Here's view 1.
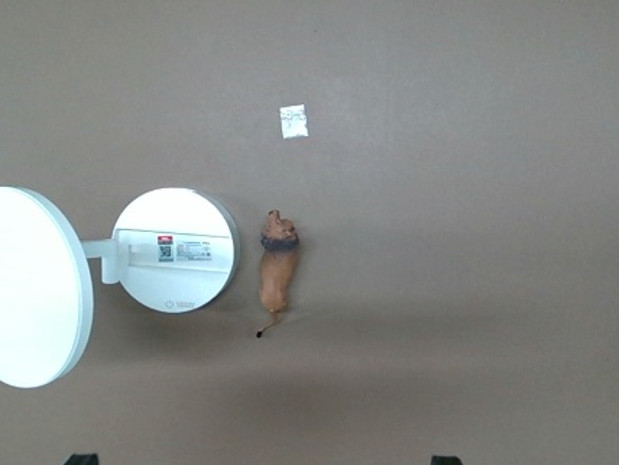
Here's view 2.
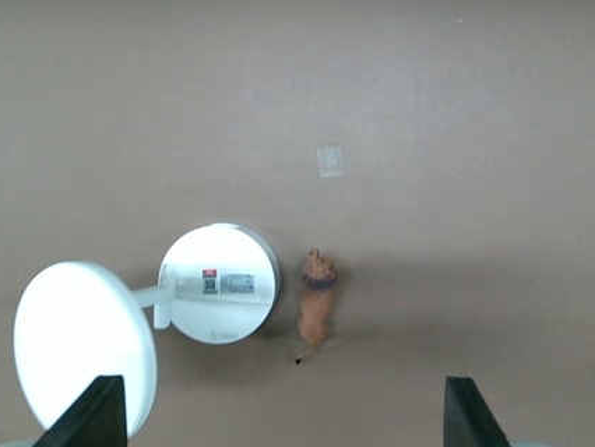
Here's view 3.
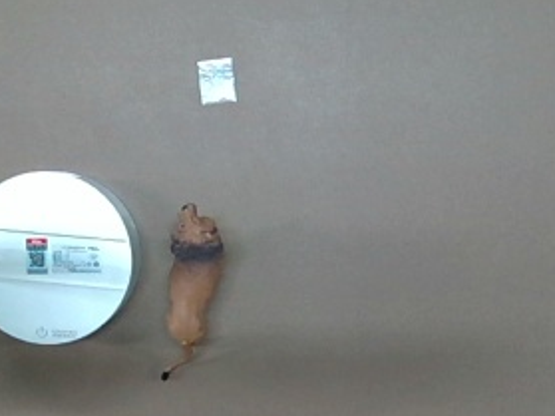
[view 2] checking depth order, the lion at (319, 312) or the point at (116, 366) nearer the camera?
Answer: The point at (116, 366).
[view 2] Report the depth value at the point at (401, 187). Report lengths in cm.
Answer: 54.6 centimeters.
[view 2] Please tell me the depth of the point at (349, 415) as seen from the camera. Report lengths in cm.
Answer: 57.3 centimeters.
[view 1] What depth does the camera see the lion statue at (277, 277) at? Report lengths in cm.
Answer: 50.5 centimeters.
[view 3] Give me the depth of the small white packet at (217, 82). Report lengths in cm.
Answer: 53.8 centimeters.
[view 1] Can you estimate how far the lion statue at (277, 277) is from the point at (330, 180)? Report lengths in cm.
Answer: 11.0 centimeters.
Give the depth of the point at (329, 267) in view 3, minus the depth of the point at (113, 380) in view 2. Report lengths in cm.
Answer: 39.2 centimeters.
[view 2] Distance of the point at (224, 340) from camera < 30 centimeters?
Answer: Nope.
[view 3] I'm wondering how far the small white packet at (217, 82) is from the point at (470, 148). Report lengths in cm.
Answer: 17.8 centimeters.
